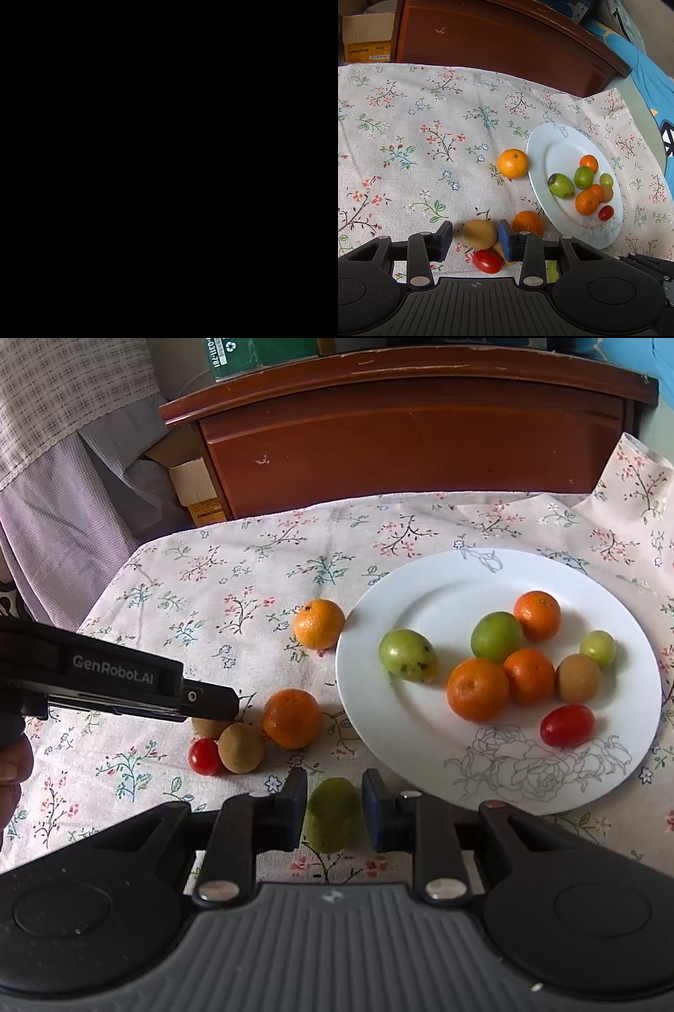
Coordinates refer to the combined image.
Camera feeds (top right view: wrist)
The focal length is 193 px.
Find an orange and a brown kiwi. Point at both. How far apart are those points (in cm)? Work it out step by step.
Orange: at (527, 222), depth ≈ 17.3 cm
Brown kiwi: at (479, 233), depth ≈ 16.2 cm
Difference in the image plane ≈ 4.5 cm
Depth difference = 17.3 − 16.2 = 1.1 cm
Distance = √(difference in the image plane² + depth difference²) = √(4.5² + 1.1²) = 4.6 cm
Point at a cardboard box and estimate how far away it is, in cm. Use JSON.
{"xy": [367, 39], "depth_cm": 28.2}
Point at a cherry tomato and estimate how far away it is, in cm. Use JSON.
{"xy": [486, 262], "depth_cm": 15.2}
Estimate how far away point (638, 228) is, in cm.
27.2
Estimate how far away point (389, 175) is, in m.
0.176
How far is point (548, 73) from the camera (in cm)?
31.9
